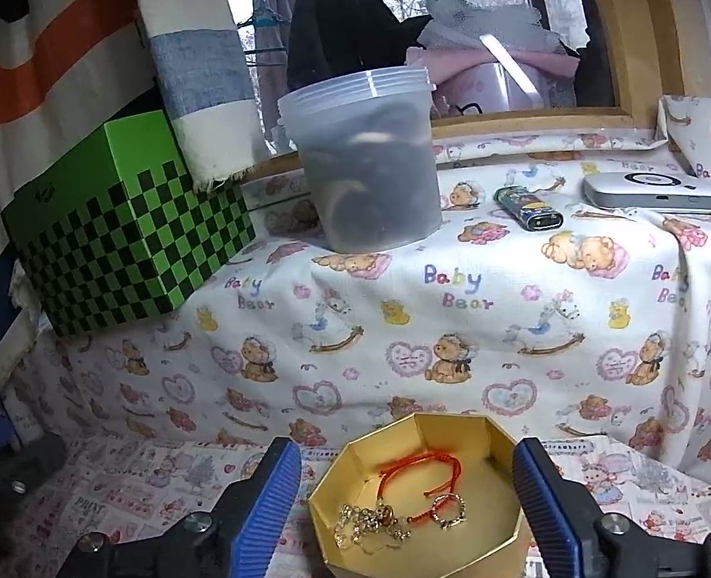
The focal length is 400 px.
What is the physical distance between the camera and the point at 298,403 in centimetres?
27.9

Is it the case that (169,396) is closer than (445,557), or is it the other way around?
(445,557)

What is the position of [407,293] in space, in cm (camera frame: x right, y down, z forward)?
(2.9, 0.2, 21.9)

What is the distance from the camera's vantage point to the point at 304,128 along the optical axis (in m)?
0.215

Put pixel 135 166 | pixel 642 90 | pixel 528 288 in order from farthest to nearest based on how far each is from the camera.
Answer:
pixel 642 90 > pixel 135 166 > pixel 528 288

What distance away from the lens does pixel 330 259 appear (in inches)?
9.32

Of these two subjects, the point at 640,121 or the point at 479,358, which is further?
the point at 640,121

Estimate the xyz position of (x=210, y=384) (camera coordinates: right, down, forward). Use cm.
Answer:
(-11.9, 7.3, 29.8)

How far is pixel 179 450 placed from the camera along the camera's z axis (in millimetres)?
326

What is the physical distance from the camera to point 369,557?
0.625ft

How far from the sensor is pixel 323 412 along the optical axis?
0.278 metres

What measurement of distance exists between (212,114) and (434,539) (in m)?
0.306

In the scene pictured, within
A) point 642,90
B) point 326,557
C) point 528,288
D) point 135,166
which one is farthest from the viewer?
point 642,90

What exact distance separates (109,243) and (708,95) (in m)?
0.463

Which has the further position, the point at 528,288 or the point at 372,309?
the point at 372,309

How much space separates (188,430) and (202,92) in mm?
286

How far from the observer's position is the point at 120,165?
0.205 meters

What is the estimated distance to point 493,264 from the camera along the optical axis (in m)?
0.200

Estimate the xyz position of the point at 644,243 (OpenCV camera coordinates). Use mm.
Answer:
(154, -30, 173)

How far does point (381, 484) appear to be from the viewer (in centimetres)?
24.0

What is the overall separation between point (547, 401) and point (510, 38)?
32.9cm

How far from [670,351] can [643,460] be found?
0.078m

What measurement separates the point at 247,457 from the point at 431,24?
17.34 inches
